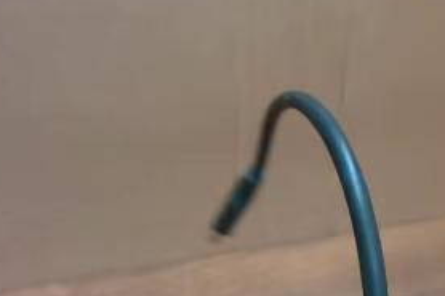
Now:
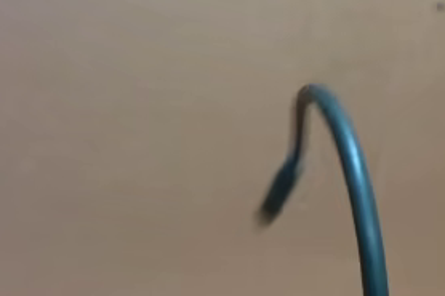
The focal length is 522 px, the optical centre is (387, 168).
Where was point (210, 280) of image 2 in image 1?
[179, 202]
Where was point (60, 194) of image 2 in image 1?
out of view
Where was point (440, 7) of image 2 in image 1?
out of view
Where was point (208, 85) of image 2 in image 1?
out of view
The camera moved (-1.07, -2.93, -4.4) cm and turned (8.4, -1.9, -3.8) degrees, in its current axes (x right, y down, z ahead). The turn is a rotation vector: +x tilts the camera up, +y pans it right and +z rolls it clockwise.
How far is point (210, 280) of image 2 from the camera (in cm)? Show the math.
In image 1: (179, 202)
Lens distortion: small
With the camera's turn undone = (179, 202) rotated by (-8.4, 1.9, 3.8) degrees = (191, 266)
Parallax in x = 191 - 210 = -19 px
Pixels from centre = 191 - 387 = -196 px
Depth = (focal length * move right - pixels from centre * move ahead) / parallax = (522 * (-1.07) - (-196) * (-4.4)) / (-19) = (-558.54 - 862.4) / (-19) = -1420.94 / (-19) = 74.8 cm
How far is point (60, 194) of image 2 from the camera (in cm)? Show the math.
In image 1: out of view, so can't triangulate
Depth: about 61.4 cm
